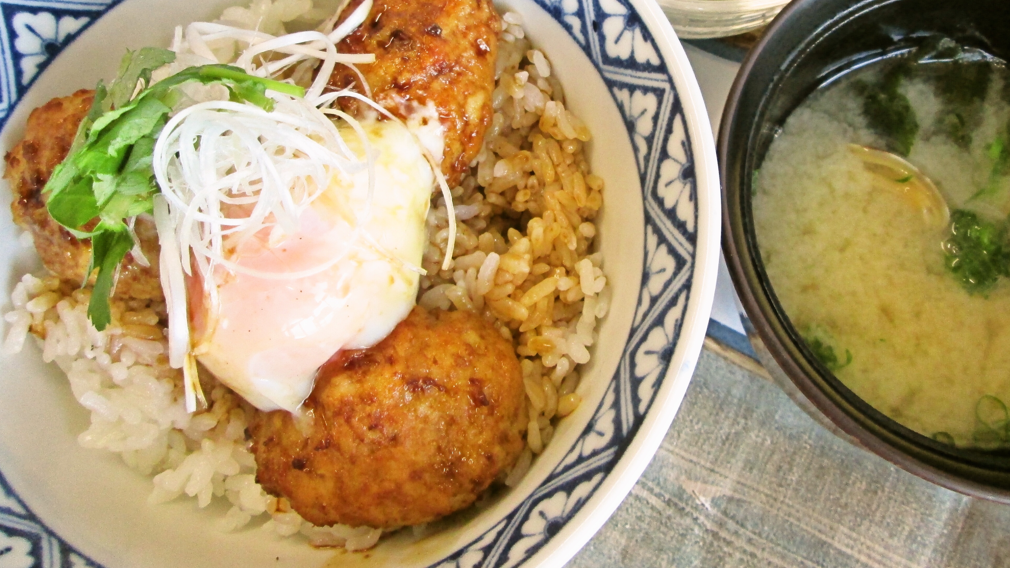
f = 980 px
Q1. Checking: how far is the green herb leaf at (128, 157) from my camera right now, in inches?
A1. 7.2 inches

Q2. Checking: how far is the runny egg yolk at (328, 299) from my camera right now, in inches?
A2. 7.4 inches

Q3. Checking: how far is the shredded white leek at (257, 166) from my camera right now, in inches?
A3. 7.4 inches

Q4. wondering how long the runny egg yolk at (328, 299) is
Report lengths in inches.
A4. 2.3 inches

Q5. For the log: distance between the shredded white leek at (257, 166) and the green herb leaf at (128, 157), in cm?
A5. 2.3 centimeters

